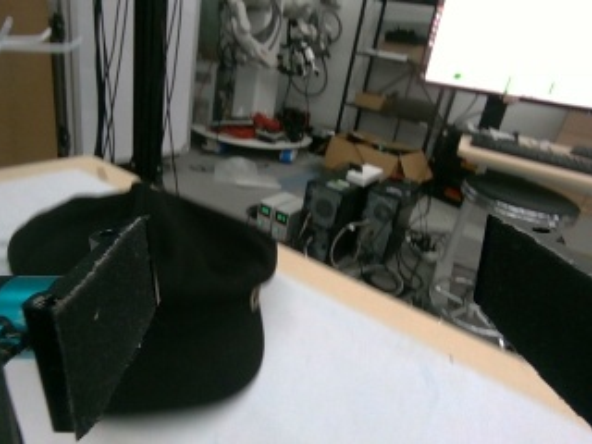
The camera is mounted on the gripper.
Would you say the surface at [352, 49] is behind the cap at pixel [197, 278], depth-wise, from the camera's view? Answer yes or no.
yes
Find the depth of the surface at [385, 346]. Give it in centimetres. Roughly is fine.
38 cm
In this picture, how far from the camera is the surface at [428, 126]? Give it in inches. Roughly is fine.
116 in
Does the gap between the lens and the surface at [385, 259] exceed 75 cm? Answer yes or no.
yes
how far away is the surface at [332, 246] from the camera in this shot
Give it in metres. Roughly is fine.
1.72 m
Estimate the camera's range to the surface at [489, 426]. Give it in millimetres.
317 mm
